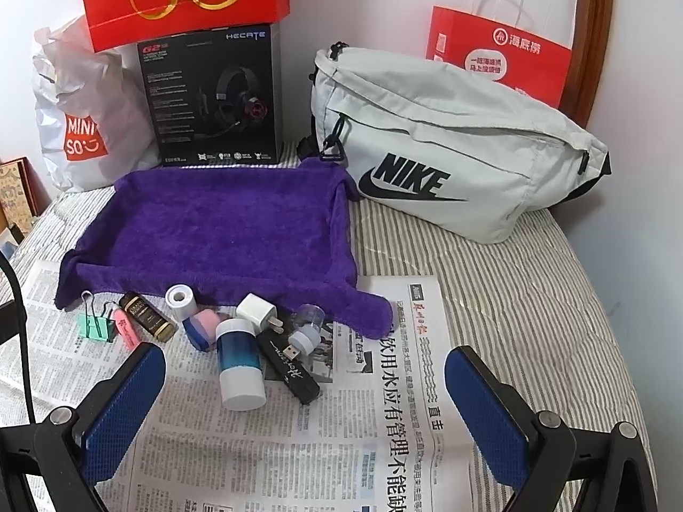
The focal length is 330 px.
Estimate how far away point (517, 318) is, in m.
0.308
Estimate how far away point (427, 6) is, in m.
0.395
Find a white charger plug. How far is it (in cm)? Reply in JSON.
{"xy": [257, 311], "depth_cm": 29.6}
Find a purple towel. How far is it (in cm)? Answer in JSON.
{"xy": [219, 231], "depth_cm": 40.4}
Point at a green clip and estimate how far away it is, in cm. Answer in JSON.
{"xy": [96, 322], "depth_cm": 29.1}
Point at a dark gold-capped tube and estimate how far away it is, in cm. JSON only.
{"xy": [148, 316], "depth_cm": 30.7}
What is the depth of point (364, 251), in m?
0.385
